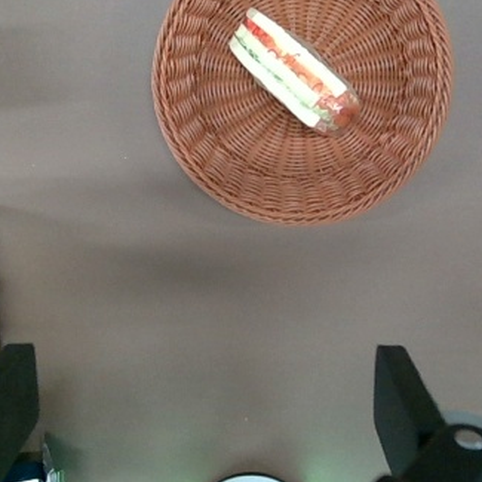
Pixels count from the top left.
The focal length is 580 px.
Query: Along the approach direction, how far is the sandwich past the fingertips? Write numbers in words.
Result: Thirty-seven centimetres.
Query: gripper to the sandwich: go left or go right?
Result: Right.
